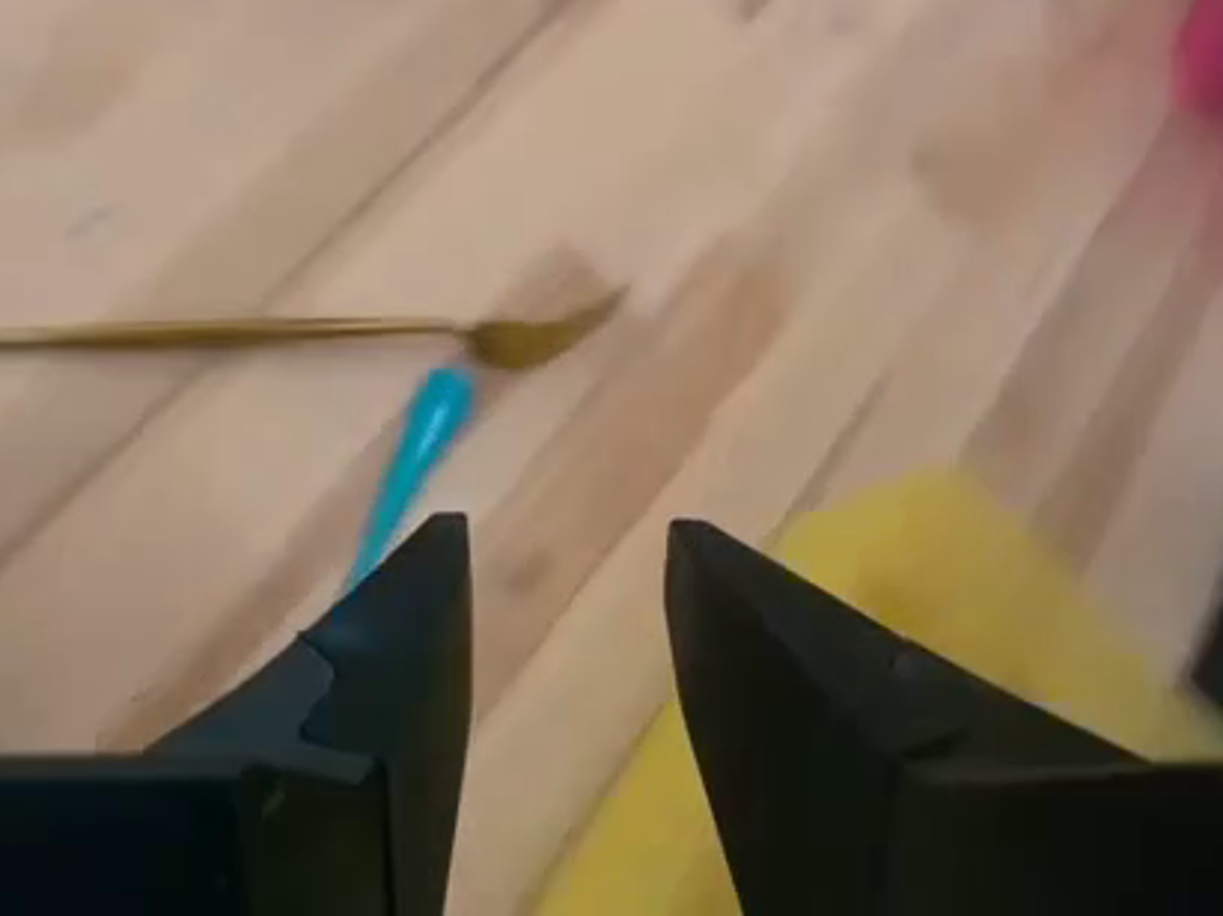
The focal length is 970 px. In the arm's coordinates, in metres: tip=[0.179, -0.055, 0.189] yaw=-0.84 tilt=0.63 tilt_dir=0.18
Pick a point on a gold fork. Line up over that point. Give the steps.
Gold fork: at (284, 334)
Spot straight below the gripper: (287, 560)
Gap right in the picture ≈ -0.003 m
Gap up in the picture ≈ 0.071 m
Picture right, in the arm's axes = (cos(yaw), sin(yaw)) = (cos(-0.84), sin(-0.84)) = (0.667, -0.745)
Picture up, in the arm's axes = (-sin(yaw), cos(yaw)) = (0.745, 0.667)
Move = gap right × picture right + gap up × picture up = -0.003 × (0.667, -0.745) + 0.071 × (0.745, 0.667) = (0.051, 0.050) m
Goal = tip + move = (0.179, -0.055) + (0.051, 0.050) = (0.230, -0.005) m
Length of the move = √(0.051² + 0.050²) = 0.071 m
Lined up to begin with (within 0.02 m)? 0.071 ≥ 0.02, so no
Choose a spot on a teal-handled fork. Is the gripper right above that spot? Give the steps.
Teal-handled fork: at (412, 456)
Spot straight below the gripper: (287, 560)
Gap right in the picture ≈ 0.039 m
Gap up in the picture ≈ 0.033 m
Picture right, in the arm's axes = (cos(yaw), sin(yaw)) = (cos(-0.84), sin(-0.84)) = (0.667, -0.745)
Picture up, in the arm's axes = (-sin(yaw), cos(yaw)) = (0.745, 0.667)
Move = gap right × picture right + gap up × picture up = 0.039 × (0.667, -0.745) + 0.033 × (0.745, 0.667) = (0.051, -0.007) m
Goal = tip + move = (0.179, -0.055) + (0.051, -0.007) = (0.230, -0.062) m
Length of the move = √(0.051² + (-0.007)²) = 0.051 m
Lined up (within 0.02 m)? 0.051 ≥ 0.02, so no
